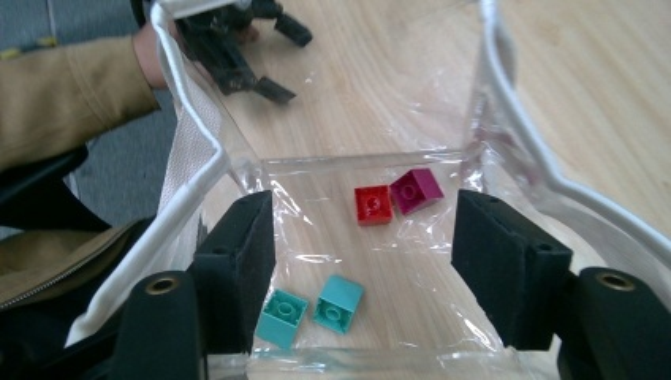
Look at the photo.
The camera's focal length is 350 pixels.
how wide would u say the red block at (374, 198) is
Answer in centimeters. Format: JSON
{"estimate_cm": 3.0}
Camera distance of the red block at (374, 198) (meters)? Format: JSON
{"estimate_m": 0.315}
